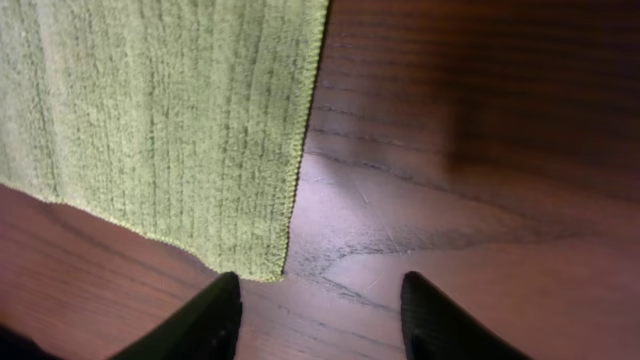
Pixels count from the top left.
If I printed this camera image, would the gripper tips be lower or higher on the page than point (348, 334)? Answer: higher
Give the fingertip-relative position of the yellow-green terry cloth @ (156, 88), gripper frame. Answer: 71 mm left; 48 mm up; 74 mm forward
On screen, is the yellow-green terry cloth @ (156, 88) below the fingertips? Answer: no
